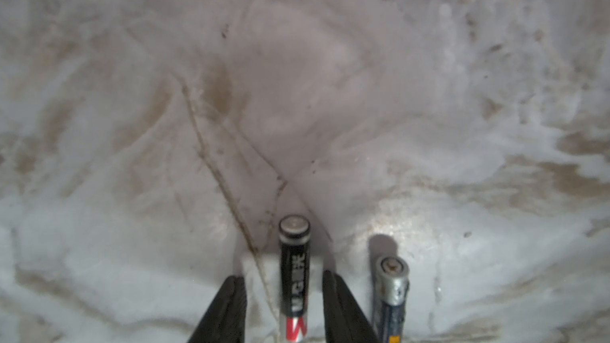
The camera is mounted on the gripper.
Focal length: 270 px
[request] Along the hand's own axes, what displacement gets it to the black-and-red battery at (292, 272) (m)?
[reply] 0.002 meters right / 0.015 meters up / 0.005 meters back
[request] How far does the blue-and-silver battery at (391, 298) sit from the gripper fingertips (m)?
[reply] 0.035 meters
